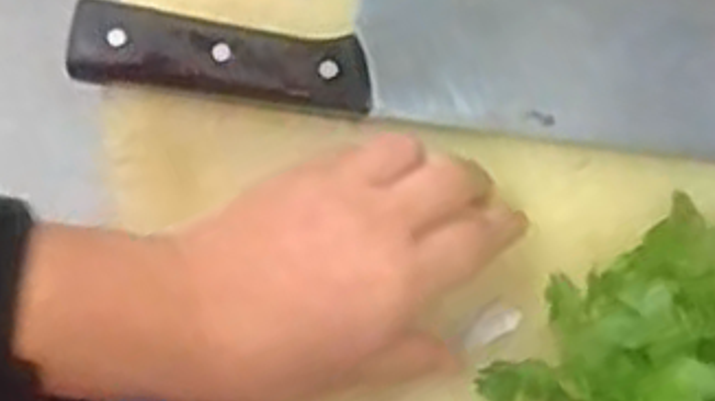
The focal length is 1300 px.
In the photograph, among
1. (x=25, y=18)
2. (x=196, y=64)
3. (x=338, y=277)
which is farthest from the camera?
(x=25, y=18)

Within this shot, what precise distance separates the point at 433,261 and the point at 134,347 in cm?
11.0

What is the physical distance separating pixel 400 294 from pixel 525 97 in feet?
0.416

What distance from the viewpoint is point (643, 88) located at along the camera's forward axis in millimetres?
530

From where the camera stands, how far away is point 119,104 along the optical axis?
1.766 ft

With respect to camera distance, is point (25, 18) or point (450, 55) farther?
point (25, 18)

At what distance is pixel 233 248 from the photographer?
43.9 cm

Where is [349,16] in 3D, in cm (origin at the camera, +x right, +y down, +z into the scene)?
(-0.3, -7.5, 53.7)

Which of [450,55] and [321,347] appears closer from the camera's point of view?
[321,347]

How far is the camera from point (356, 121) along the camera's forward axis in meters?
0.534

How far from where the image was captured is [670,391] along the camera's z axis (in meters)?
0.432

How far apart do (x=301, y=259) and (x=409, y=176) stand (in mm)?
64

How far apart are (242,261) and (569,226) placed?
160mm

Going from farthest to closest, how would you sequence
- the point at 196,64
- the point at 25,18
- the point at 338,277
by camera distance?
the point at 25,18, the point at 196,64, the point at 338,277

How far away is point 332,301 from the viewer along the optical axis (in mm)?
430

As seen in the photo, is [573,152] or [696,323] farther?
[573,152]

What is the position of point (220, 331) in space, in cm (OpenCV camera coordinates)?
(-4.4, 4.3, 42.5)

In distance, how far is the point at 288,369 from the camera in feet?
1.438

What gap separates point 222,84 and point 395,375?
0.137 m

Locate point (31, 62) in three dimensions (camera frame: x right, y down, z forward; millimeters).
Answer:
(-366, -155, 1494)

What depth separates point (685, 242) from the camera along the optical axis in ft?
1.716

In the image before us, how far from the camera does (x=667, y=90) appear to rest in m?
0.531

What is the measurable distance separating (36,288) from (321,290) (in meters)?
0.090
